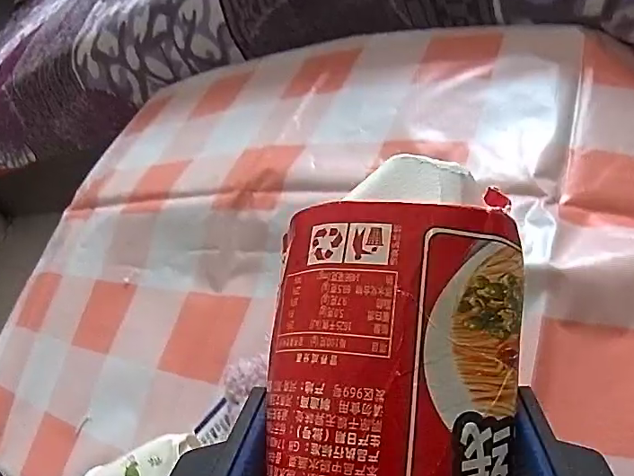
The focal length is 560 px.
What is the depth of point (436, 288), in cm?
10.0
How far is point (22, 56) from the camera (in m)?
0.73
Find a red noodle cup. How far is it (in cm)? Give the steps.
Location: (401, 301)
Opposite edges: (268, 410), (512, 424)
Size in pixels = √((512 - 268)² + (424 - 410)²) = 244 px
Physical size ≈ 4.6 cm
Depth = focal length × physical size / size in pixels = 560 × 4.6 / 244 = 10.6 cm
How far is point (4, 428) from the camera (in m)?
0.36
